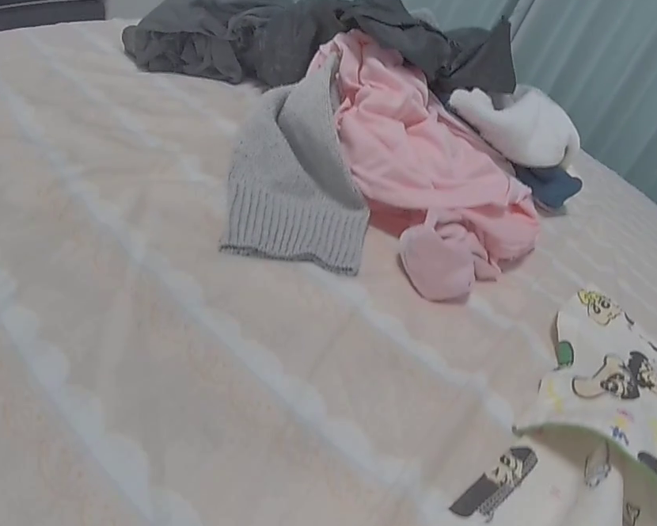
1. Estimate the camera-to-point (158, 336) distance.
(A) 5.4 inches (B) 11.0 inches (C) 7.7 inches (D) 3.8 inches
(C)
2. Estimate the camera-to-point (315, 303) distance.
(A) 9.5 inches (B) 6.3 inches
(A)
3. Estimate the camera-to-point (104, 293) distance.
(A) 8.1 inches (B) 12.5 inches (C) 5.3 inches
(A)
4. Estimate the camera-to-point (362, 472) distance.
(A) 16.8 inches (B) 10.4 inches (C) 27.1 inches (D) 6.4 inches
(D)
